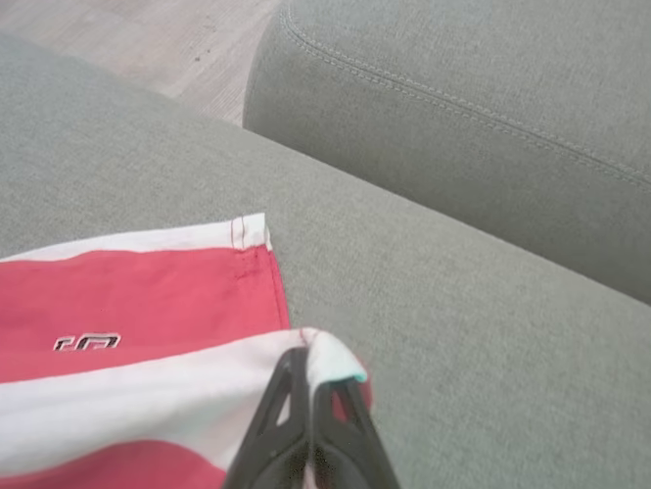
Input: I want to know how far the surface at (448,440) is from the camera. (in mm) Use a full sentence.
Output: In camera coordinates, the surface at (448,440) has a depth of 196 mm.
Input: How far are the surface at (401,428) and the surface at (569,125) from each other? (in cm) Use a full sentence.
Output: The Euclidean distance from the surface at (401,428) to the surface at (569,125) measures 28.9 cm.
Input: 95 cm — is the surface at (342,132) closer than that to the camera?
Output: yes
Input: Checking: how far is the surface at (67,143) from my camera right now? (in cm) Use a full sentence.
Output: Looking through the camera, the surface at (67,143) is about 29.2 cm away.
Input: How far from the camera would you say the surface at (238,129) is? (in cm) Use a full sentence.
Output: From the viewpoint of this photo, the surface at (238,129) is 33.7 cm away.
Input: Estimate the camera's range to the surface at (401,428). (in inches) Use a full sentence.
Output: The surface at (401,428) appears at a camera distance of 7.8 in.
